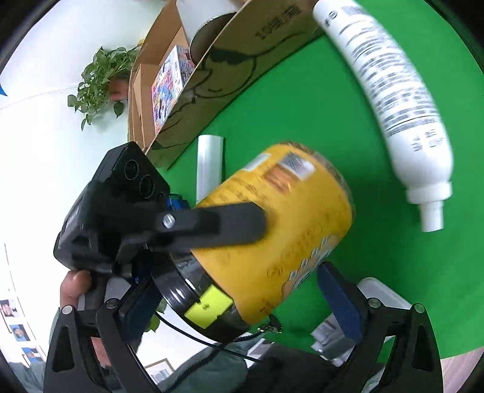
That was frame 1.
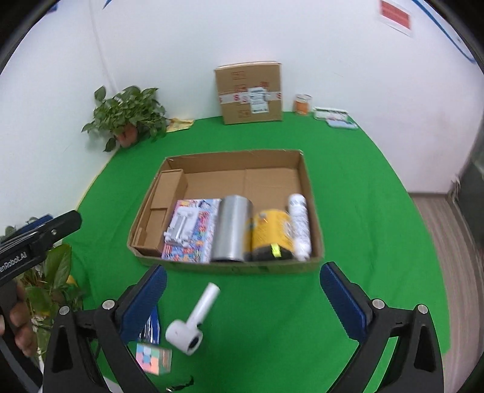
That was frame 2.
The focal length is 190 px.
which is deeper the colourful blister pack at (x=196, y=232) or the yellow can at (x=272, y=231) The colourful blister pack.
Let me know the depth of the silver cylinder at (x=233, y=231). 39.8 centimetres.
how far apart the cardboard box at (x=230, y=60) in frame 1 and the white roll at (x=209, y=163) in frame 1 11.4 centimetres.
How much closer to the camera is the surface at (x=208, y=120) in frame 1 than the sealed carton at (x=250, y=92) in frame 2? 54.2 centimetres.
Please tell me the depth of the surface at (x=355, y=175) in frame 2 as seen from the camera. 58.6 centimetres.
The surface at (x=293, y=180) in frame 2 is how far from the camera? 58.4 centimetres.
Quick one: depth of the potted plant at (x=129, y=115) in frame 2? 75.5 centimetres.
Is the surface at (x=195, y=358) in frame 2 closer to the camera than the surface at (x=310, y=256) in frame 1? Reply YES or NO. NO.
